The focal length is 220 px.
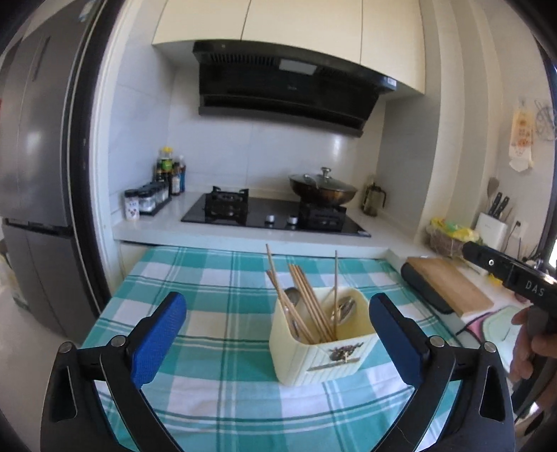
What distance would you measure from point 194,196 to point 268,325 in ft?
2.770

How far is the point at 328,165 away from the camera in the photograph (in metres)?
1.213

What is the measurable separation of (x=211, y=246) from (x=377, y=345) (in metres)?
0.553

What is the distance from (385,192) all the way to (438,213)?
0.354 meters

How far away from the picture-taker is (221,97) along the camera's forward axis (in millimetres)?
899

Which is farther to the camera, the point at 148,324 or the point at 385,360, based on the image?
the point at 385,360

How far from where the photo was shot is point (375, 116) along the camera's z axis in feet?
3.711

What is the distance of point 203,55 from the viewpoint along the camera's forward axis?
652mm

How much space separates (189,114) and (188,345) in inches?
43.62

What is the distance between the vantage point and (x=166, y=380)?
0.256 m

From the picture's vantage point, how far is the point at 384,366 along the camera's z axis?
0.335 meters

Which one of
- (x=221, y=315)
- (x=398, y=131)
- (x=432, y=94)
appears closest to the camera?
(x=221, y=315)

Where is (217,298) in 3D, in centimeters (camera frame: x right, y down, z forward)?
(-14.5, 17.1, 48.5)

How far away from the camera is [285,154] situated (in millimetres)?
1165

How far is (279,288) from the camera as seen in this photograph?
0.347m

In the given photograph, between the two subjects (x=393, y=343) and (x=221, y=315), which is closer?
(x=393, y=343)

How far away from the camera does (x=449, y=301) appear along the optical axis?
1.418 ft

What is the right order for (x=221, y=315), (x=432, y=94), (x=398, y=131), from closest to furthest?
(x=221, y=315) < (x=432, y=94) < (x=398, y=131)

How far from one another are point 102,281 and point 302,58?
1.141 meters

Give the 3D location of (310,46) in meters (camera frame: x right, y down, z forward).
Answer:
(0.127, -0.710, 0.643)

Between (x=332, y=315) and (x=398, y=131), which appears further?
(x=398, y=131)

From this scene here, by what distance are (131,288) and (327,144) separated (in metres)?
1.152

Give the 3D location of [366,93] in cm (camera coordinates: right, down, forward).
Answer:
(43.6, -66.0, 88.3)
